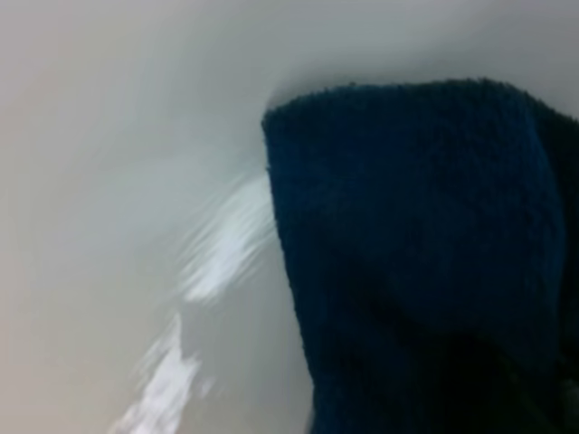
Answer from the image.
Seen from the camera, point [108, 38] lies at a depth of 10.8 cm.
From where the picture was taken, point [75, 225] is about 11.3 cm away.
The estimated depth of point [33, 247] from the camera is 11.4 cm.
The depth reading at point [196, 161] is 11.3 cm.
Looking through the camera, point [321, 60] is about 11.2 cm away.
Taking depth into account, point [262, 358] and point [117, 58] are 7.0 cm apart.
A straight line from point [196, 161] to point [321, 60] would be 3.3 cm long.
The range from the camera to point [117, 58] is 10.9 cm.
